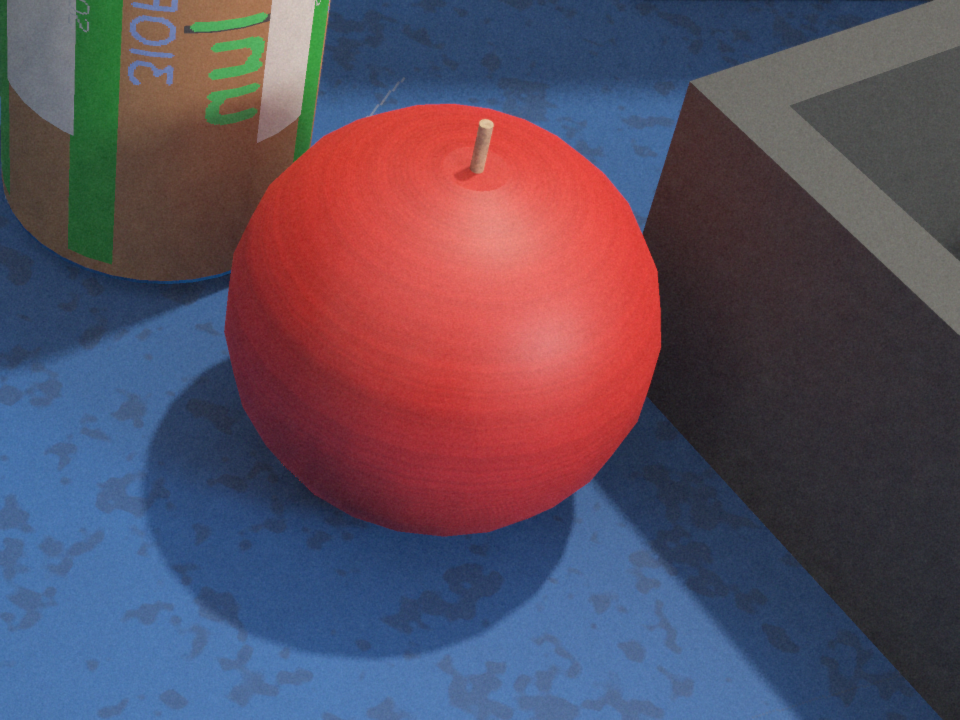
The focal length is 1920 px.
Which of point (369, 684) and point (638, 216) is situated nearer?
point (369, 684)

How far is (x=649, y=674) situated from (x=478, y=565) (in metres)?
0.039

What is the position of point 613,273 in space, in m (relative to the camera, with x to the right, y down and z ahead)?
(0.023, -0.015, 0.338)

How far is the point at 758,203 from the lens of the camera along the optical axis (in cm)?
36.1

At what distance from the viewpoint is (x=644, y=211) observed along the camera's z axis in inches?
17.85

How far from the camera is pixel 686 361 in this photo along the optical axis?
39.6cm

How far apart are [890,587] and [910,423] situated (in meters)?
0.037

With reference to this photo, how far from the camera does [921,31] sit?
0.390 m

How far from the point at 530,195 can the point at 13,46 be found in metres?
0.114

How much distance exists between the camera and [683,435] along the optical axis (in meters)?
0.405

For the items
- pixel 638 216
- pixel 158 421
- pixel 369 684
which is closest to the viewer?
pixel 369 684

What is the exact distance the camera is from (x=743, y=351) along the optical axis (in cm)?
37.9

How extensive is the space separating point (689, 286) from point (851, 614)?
72 millimetres

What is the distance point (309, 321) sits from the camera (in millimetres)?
330

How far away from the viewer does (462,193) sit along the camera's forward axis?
33.2 cm

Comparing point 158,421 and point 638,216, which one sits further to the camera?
point 638,216

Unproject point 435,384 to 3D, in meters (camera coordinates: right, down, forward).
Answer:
(-0.008, 0.004, 0.325)

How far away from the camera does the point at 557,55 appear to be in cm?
49.0

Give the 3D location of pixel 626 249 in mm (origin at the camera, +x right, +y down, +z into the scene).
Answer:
(26, -20, 344)

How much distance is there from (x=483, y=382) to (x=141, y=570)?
8.0 cm

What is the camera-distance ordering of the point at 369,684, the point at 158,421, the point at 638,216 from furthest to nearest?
1. the point at 638,216
2. the point at 158,421
3. the point at 369,684

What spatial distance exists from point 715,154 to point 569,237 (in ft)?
0.154

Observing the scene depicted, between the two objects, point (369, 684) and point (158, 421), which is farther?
point (158, 421)
